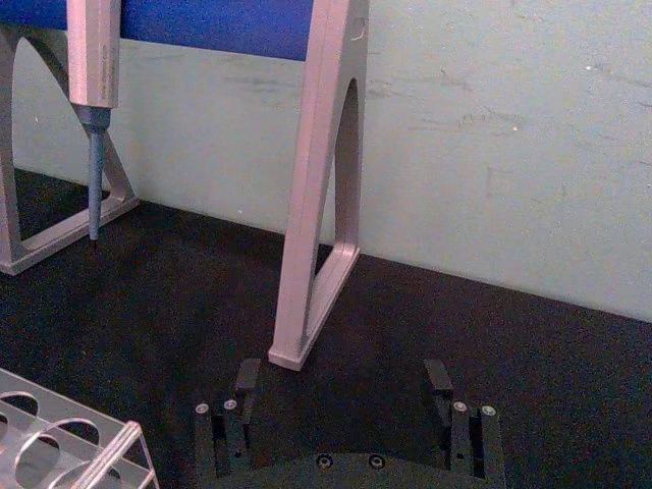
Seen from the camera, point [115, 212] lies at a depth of 47 cm.
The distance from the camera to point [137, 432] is 16 cm.
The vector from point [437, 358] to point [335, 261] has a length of 13 cm.
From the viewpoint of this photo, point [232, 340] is 32 cm away.
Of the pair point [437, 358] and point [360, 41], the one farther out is point [437, 358].
